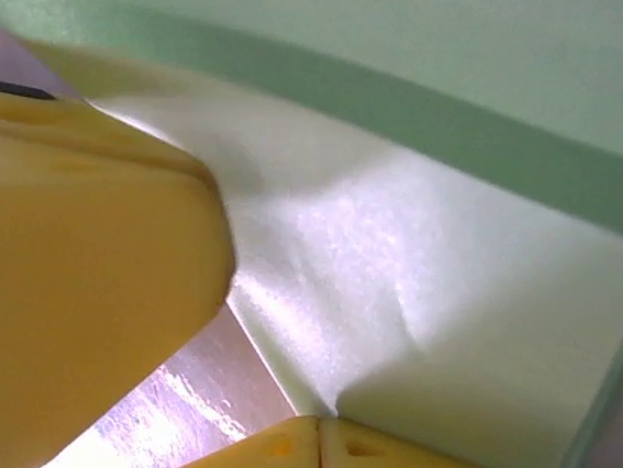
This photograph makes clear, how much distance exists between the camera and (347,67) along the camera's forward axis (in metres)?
0.067

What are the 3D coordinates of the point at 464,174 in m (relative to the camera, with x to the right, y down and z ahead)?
(0.016, -0.006, 0.063)

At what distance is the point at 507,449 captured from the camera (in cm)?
7.2

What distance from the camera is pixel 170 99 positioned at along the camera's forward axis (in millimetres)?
91

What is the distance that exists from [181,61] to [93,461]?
0.134 metres

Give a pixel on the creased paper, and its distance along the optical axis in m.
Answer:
(435, 35), 0.059 m

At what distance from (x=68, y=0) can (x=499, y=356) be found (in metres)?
0.088

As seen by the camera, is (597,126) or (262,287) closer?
(597,126)

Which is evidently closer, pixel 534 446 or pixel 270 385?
pixel 534 446

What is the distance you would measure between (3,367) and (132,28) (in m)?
0.059

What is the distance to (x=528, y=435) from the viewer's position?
69 mm

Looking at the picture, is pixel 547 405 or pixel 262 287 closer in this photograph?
pixel 547 405

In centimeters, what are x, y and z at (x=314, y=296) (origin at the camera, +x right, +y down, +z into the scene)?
(0.0, 0.9, 8.5)

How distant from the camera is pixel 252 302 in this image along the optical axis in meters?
0.095

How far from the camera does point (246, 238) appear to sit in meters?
0.090

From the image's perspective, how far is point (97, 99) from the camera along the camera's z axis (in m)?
0.104

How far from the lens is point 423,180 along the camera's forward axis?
0.217ft

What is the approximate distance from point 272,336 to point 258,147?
0.031m
